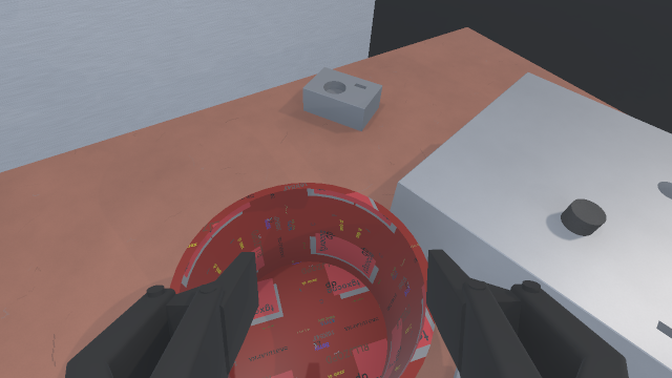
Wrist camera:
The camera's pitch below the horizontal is 50°.
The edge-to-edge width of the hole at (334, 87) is 24 millimetres.
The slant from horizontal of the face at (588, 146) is 0°.
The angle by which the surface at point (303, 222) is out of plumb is 4°.
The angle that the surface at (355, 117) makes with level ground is 90°.
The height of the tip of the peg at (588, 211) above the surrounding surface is 11 millimetres.
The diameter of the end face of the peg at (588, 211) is 18 millimetres.
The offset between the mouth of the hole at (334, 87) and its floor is 10 millimetres.
